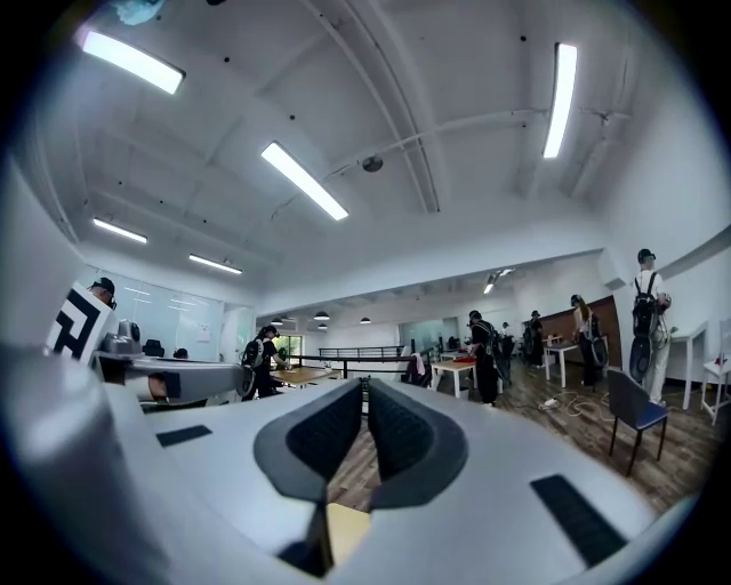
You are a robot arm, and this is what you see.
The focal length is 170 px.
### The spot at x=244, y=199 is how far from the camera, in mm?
about 2615 mm

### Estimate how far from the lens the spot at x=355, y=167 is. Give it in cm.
about 228.9 cm

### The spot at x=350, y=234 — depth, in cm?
about 380.5 cm

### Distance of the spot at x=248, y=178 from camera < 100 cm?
no

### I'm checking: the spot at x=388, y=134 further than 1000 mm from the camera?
yes

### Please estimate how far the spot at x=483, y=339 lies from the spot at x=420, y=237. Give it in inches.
about 83.8 in

